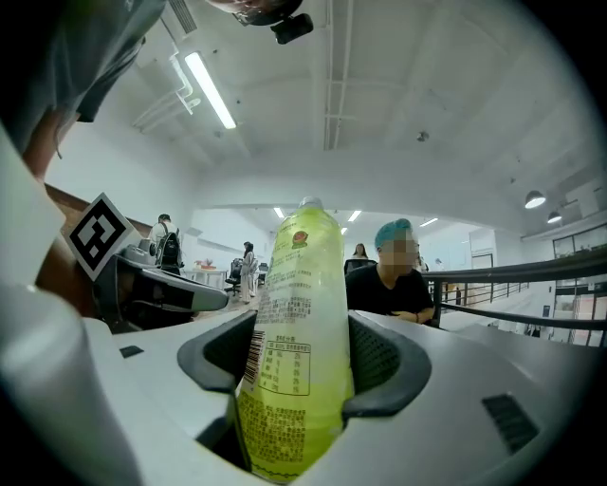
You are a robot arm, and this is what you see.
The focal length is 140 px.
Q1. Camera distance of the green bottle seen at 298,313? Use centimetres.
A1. 7.8 cm

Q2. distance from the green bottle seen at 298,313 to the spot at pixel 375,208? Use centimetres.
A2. 287.3 cm

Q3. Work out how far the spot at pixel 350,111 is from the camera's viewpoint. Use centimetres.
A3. 187.8 cm

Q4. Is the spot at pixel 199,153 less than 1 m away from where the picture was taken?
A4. no

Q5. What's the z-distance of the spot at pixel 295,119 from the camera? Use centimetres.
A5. 207.8 cm

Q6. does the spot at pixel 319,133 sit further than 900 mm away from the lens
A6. yes

